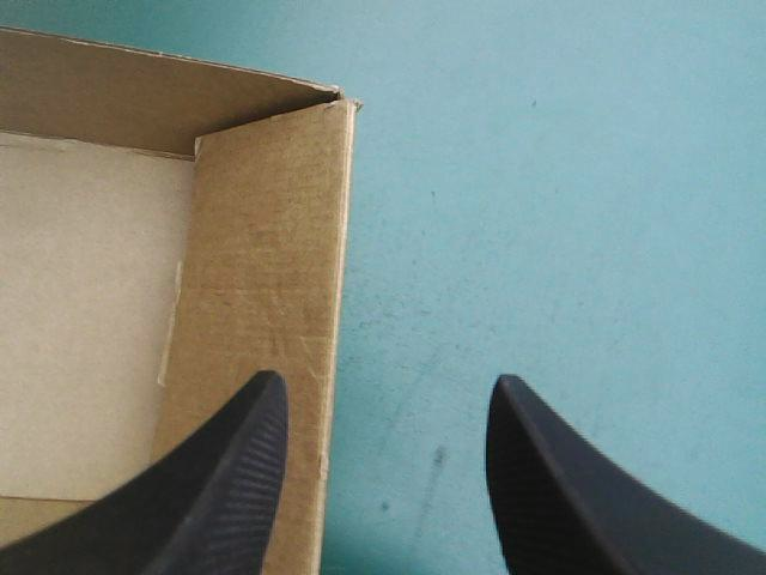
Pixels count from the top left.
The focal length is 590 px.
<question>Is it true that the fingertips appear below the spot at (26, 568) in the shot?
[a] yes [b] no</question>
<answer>[b]</answer>
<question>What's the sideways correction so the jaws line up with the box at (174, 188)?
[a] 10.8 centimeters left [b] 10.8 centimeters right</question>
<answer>[a]</answer>
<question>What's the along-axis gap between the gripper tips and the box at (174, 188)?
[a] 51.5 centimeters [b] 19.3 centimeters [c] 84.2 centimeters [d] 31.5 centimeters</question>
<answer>[b]</answer>
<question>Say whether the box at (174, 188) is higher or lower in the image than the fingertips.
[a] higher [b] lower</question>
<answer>[a]</answer>
